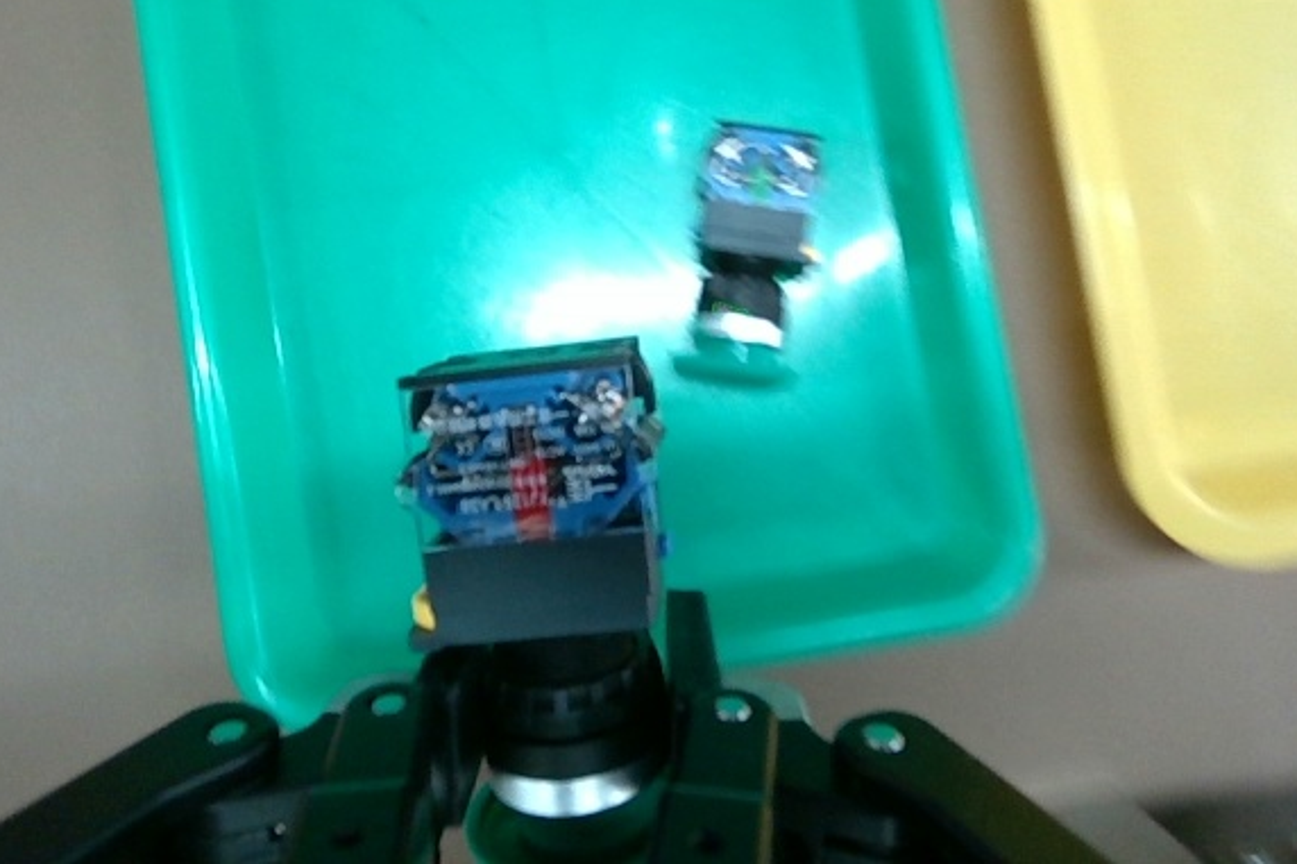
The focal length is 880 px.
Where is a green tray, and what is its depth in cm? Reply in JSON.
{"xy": [461, 14], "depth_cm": 30.0}
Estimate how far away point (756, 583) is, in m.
0.286
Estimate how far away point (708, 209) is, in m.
0.266
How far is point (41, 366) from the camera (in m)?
0.299
